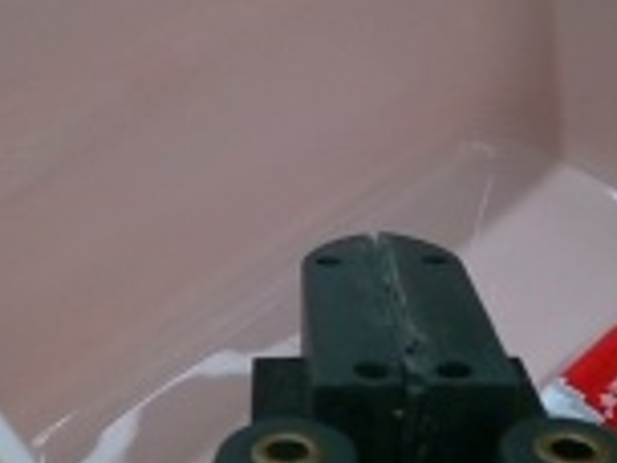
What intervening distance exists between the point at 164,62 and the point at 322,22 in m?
0.054

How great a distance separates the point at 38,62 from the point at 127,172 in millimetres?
41

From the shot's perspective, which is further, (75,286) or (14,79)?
(75,286)

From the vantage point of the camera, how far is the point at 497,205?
0.993 feet

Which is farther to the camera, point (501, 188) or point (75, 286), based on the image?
point (501, 188)

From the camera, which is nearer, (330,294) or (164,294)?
(330,294)

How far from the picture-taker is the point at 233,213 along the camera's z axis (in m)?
0.264

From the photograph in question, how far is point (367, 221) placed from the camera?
29.5cm

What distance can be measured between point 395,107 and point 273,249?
0.062 m

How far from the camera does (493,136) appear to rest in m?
0.325

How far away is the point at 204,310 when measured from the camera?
26.5 cm

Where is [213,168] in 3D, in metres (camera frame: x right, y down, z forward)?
(-0.027, -0.018, 0.251)

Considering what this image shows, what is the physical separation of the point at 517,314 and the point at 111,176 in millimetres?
125

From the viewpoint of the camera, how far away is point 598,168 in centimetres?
30.7

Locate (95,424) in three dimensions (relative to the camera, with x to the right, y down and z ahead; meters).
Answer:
(-0.058, 0.052, 0.238)

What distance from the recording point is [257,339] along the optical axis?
0.258 m

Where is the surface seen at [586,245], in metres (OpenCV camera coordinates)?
(0.090, 0.005, 0.285)

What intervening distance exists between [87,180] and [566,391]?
0.441ft

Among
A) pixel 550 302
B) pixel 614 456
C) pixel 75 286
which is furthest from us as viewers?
pixel 550 302

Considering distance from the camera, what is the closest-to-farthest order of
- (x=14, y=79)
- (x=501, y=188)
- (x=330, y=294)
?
1. (x=330, y=294)
2. (x=14, y=79)
3. (x=501, y=188)

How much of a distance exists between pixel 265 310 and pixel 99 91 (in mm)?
87

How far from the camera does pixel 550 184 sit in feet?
1.016

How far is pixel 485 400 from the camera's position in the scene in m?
0.080
